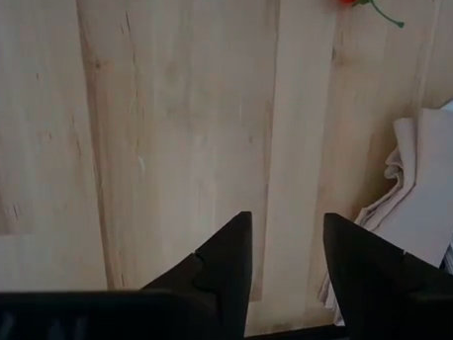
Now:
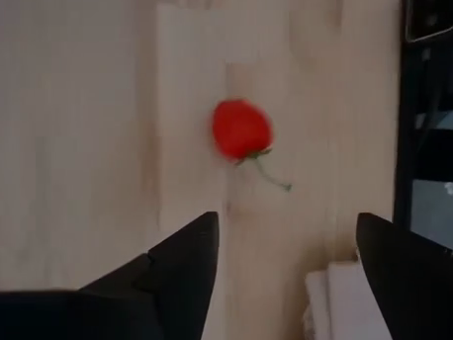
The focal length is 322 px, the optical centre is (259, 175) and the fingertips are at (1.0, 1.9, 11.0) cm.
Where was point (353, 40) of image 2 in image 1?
out of view
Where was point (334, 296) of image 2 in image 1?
[423, 136]
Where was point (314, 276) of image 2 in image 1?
[403, 121]
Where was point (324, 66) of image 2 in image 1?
out of view
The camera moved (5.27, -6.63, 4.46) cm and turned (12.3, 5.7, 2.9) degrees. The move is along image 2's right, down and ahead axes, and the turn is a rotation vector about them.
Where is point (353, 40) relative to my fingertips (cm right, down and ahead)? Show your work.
Same point in image 1: out of view, so can't triangulate
Estimated depth ≈ 25.8 cm
Right of the camera = (x − centre x) × depth / focal length = (353 − 259) × 25.8 / 322 = 7.5 cm
Down from the camera = (y − centre y) × depth / focal length = (40 − 175) × 25.8 / 322 = -10.8 cm
Offset = (right, down, depth) − fingertips = (7.5, -10.8, 25.8) − (1.0, 1.9, 11.0) = (6.5, -12.7, 14.8) cm
Between the fingers? no
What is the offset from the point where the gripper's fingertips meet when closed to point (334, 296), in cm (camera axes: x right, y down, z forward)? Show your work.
Same point in image 1: (423, 136)
Lens distortion: small
Corrected for the turn = (423, 136) rotated by (-12.3, -5.7, -2.9) degrees = (383, 199)
Shift in y = 199 − 296 = -97 px
Pixels from centre = 199 − 175 = 24 px
Depth = (focal length × move down − pixels from centre × move ahead) / shift = (322 × (-6.63) − 24 × 4.46) / (-97) = (-2134.86 − 107.04) / (-97) = -2241.9 / (-97) = 23.1 cm
Right of the camera = (x − centre x) × depth / focal length = (334 − 259) × 23.1 / 322 = 5.4 cm
Down from the camera = (y − centre y) × depth / focal length = (296 − 175) × 23.1 / 322 = 8.7 cm
Offset = (right, down, depth) − fingertips = (5.4, 8.7, 23.1) − (1.0, 1.9, 11.0) = (4.4, 6.8, 12.1) cm
Between the fingers? no
